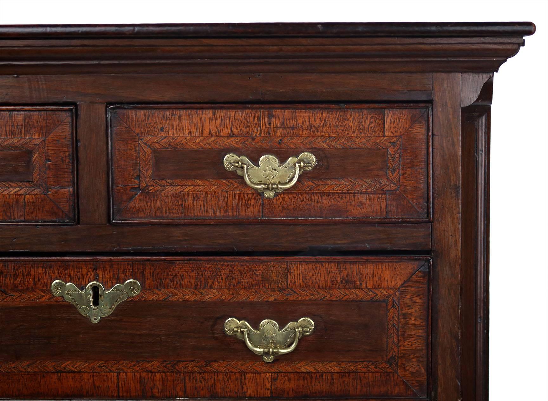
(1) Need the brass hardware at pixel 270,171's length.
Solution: ~10.7 cm
